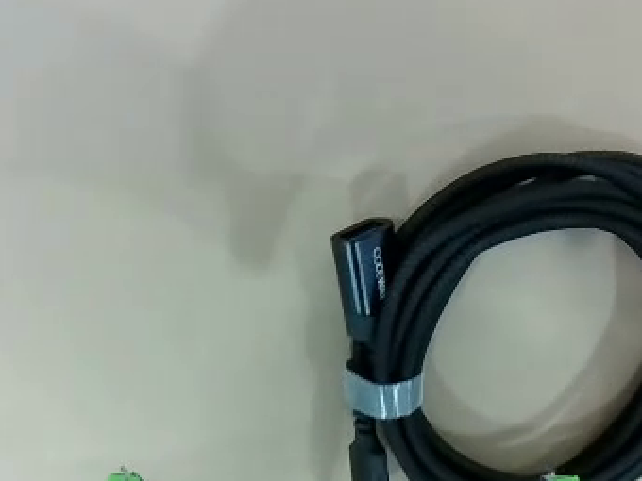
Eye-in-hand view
The spot at pixel (x=133, y=315) has a depth from the camera of twenty centimetres.
Along the camera's viewing axis, the spot at pixel (x=488, y=334) is twenty-one centimetres out.
Measured from the camera, the spot at pixel (x=335, y=246) is eighteen centimetres away.
Along the camera's viewing axis, the spot at pixel (x=206, y=23) is eighteen centimetres out.
